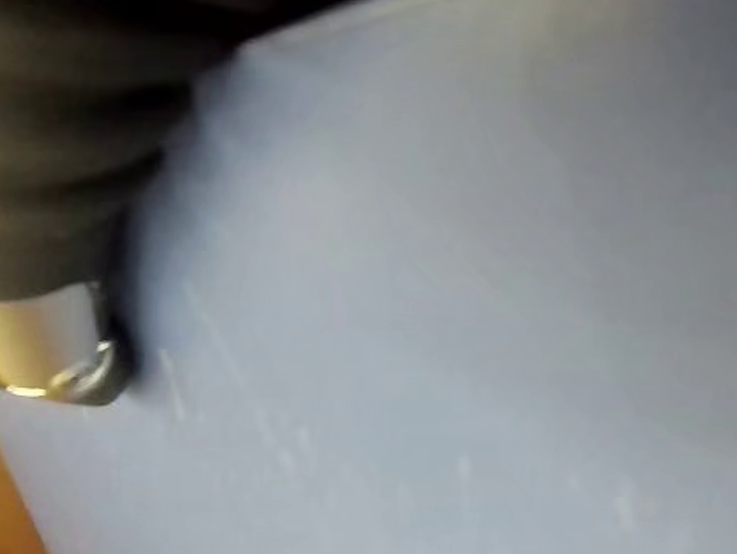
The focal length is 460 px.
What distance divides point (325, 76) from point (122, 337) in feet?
0.30

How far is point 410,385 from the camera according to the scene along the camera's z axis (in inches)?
3.42

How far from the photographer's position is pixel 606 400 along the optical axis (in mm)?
62

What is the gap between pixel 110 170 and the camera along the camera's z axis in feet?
0.23

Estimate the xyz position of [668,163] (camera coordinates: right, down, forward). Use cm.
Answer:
(4.0, -1.5, 6.0)

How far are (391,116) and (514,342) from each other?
3.9 cm

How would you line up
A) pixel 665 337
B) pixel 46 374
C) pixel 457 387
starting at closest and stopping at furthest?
1. pixel 665 337
2. pixel 457 387
3. pixel 46 374

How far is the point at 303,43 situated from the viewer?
5.8 centimetres

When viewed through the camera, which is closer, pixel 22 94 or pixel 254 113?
pixel 22 94

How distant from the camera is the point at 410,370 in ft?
0.28

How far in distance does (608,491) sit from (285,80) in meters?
0.08

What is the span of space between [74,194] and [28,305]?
0.04 m

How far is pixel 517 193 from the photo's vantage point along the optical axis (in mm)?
63

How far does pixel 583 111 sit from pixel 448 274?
0.107 ft

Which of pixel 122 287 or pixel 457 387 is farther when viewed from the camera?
pixel 122 287

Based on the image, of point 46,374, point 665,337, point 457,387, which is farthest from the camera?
point 46,374

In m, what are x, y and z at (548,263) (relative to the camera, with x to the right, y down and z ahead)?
(0.025, -0.002, 0.064)

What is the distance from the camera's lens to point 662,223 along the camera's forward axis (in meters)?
0.06

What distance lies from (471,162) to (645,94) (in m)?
0.02

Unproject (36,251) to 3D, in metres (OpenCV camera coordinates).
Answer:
(-0.057, -0.004, 0.083)

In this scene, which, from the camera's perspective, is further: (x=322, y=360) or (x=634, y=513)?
(x=322, y=360)

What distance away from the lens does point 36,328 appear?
0.333ft

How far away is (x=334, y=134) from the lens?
7.8cm
